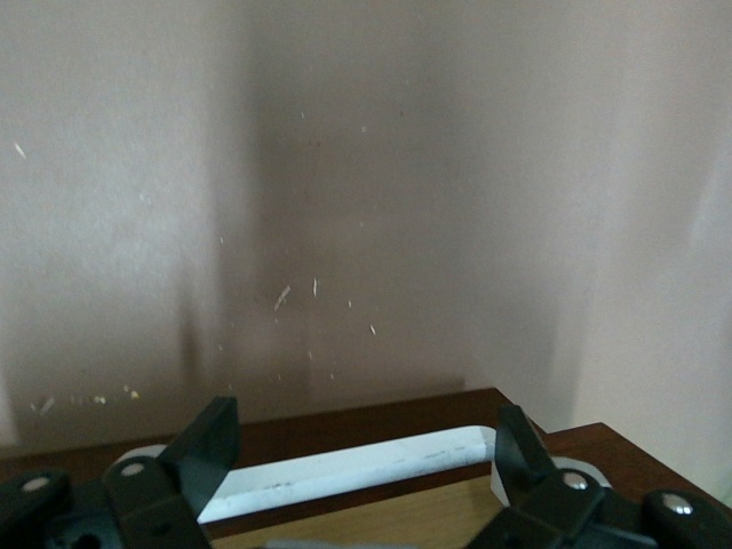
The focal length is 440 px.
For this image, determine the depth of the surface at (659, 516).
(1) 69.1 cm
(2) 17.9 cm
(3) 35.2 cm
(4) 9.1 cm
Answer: (4)
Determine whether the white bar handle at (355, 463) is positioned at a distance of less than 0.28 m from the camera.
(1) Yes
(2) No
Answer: (1)
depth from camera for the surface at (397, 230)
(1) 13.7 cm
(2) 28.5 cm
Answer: (2)
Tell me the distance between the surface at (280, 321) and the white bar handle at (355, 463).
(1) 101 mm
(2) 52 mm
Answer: (1)
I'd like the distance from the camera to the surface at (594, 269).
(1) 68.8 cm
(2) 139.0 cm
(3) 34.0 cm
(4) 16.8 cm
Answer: (3)
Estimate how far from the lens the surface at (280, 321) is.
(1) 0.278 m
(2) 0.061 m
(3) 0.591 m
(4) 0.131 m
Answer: (1)
